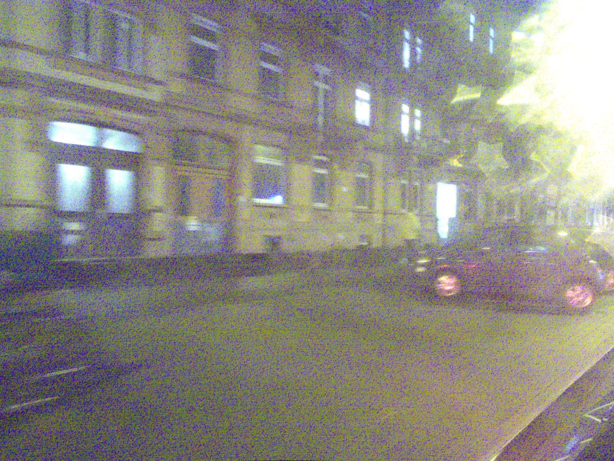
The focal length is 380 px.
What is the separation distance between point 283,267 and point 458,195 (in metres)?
17.7

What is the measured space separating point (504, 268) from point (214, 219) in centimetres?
887

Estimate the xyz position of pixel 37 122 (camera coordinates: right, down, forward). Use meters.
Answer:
(-6.62, -2.53, 9.03)

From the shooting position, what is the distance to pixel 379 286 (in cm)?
833

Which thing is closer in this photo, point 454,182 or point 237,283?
point 237,283

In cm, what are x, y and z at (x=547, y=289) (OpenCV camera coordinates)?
(456, 107, 745)

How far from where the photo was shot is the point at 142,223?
11016mm

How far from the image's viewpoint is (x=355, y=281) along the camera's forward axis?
877 centimetres

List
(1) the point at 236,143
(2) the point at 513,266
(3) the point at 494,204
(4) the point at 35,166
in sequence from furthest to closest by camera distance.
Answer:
1. (3) the point at 494,204
2. (1) the point at 236,143
3. (4) the point at 35,166
4. (2) the point at 513,266

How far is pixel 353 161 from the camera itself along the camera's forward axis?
17260 millimetres

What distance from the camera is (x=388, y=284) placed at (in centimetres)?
889

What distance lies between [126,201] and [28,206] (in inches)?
96.1

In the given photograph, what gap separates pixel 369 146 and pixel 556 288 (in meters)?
11.5

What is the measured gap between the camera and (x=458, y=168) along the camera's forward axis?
23.2m

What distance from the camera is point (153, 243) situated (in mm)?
11055

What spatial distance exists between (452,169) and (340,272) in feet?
52.3

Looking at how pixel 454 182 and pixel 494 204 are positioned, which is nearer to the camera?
pixel 454 182

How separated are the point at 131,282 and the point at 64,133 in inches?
363

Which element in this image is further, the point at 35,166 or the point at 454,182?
the point at 454,182

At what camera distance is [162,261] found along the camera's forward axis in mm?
10174

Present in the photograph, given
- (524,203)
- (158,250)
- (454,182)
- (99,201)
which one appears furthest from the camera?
(524,203)

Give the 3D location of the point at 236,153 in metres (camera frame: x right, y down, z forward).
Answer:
(-2.48, -2.57, 13.21)

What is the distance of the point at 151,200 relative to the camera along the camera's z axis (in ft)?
36.2
